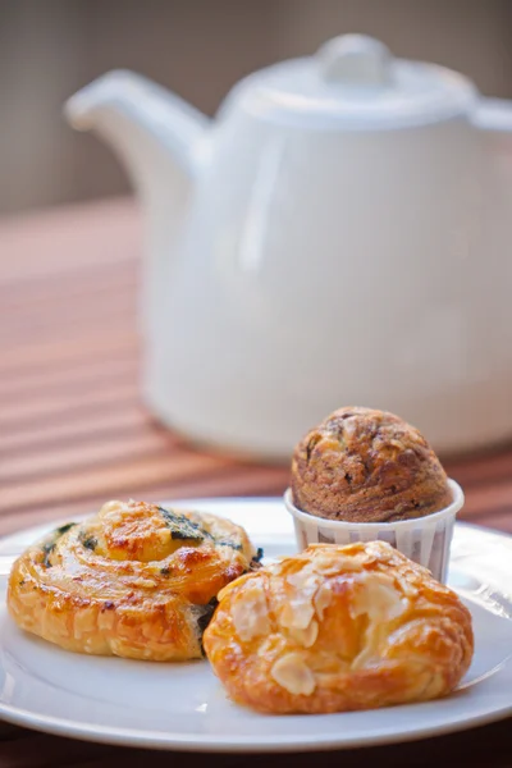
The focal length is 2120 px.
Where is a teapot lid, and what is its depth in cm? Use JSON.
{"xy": [356, 88], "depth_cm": 77.3}
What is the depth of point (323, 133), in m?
0.755
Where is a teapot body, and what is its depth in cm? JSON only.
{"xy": [332, 287], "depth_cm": 74.8}
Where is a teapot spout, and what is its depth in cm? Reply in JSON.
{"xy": [149, 158], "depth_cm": 81.5}
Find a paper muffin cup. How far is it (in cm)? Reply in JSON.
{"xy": [397, 534], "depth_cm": 57.7}
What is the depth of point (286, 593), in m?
0.532
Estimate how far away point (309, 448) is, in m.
0.588
